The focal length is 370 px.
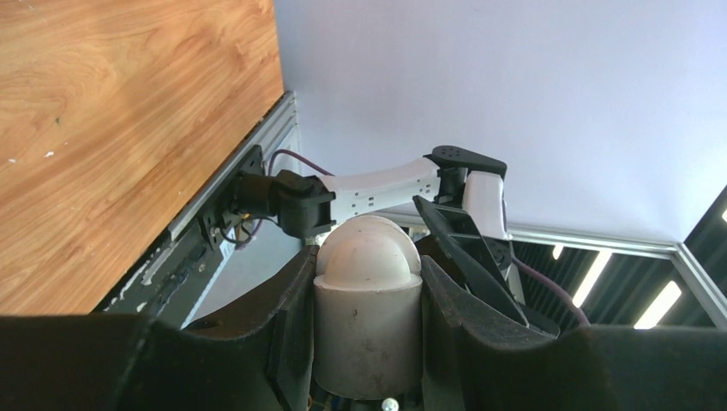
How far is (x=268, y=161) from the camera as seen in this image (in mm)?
685

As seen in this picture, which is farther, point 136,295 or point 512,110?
point 512,110

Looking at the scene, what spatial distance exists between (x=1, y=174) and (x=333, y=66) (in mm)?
583

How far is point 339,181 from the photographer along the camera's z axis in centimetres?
55.0

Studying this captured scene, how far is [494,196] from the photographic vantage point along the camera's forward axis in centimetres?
53.1

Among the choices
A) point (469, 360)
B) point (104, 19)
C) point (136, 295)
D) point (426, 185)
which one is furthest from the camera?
point (426, 185)

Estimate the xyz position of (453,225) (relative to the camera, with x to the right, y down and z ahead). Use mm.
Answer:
(64, 13, 285)

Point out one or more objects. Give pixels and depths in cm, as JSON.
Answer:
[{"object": "white fitting", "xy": [367, 329], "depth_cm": 10.1}]

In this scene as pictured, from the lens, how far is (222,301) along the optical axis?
56.8 cm

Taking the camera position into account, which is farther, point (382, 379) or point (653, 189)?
point (653, 189)

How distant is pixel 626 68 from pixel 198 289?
798 mm

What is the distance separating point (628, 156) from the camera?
75.7 centimetres

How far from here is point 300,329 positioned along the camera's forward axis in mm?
98

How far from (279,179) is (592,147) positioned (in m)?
0.64

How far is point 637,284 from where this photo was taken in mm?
2850

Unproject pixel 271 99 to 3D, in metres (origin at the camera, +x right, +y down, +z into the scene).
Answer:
(-0.178, -0.198, 0.666)

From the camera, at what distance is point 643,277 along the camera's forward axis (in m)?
2.79

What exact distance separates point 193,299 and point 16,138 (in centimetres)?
28.6
